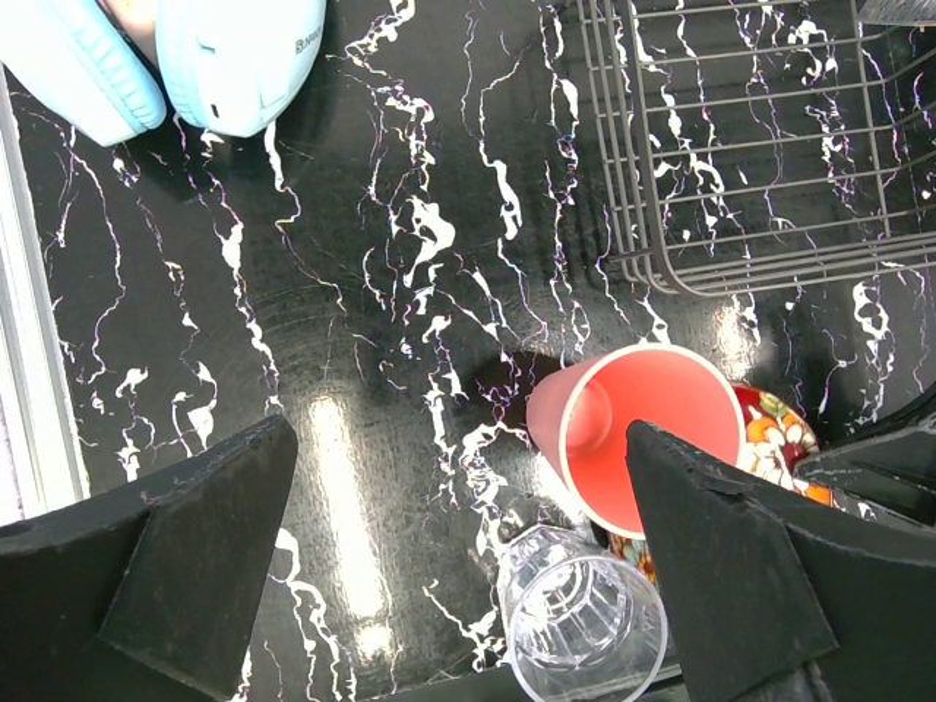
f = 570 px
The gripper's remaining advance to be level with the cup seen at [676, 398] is 9.2 centimeters.
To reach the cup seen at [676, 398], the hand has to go right.
